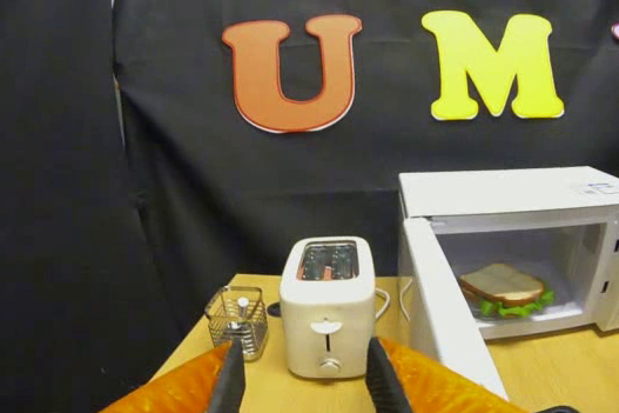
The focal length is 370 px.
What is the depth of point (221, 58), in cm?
76.9
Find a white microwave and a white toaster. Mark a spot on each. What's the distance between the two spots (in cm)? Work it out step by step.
White microwave: pixel (558, 221), depth: about 39.7 cm
White toaster: pixel (329, 312), depth: about 40.8 cm
Gap in the image plane: about 31.0 cm
Depth gap = 40.8 - 39.7 = 1.1 cm
Total distance = sqrt(gap in the image plane^2 + depth gap^2) = sqrt(31.0^2 + 1.1^2) = 31.0 cm
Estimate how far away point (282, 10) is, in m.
0.76
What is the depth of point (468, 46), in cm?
75.7
